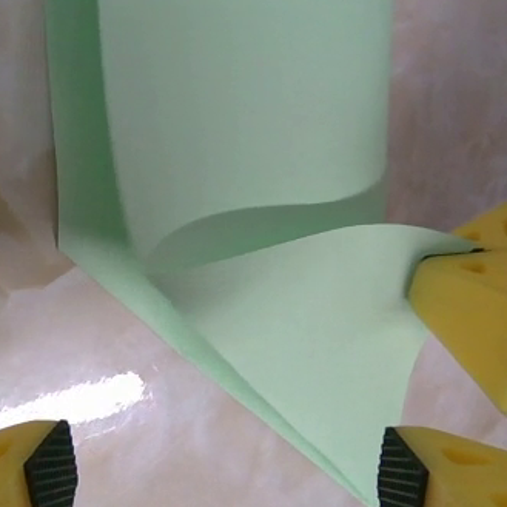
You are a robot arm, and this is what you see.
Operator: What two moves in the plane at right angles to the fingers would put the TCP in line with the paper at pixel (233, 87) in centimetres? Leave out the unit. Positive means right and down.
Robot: (0, -4)
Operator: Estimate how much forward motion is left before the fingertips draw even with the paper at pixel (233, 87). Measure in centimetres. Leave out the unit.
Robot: 7
